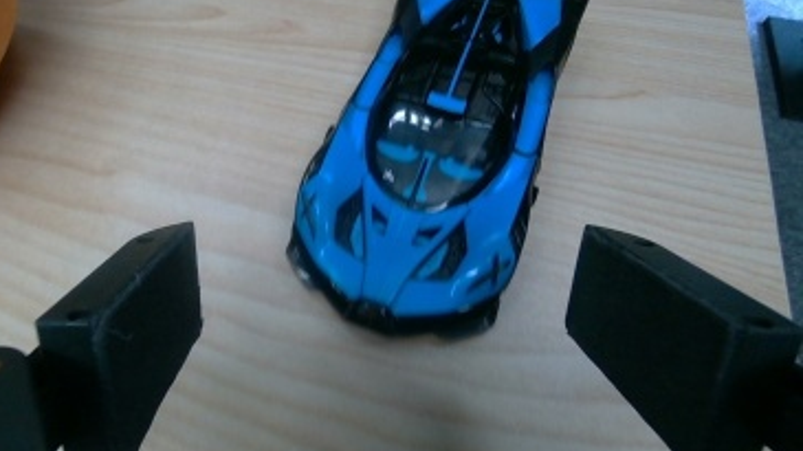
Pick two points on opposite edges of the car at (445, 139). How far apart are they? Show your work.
Actual span ≈ 6.3 cm
Edges: (344, 112), (539, 165)
Span in the image = √((539 - 344)² + (165 - 112)²) = 202 px
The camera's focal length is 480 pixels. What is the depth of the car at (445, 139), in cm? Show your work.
Depth = focal length · actual span / span in the image = 480 · 6.3 / 202 = 15.0 cm
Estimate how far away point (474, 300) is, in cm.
13.0
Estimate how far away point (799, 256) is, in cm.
80.7
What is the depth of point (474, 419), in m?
0.132
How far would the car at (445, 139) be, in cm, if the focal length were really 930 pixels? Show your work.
Depth = focal length · actual span / span in the image = 930 · 6.3 / 202 = 29.0 cm
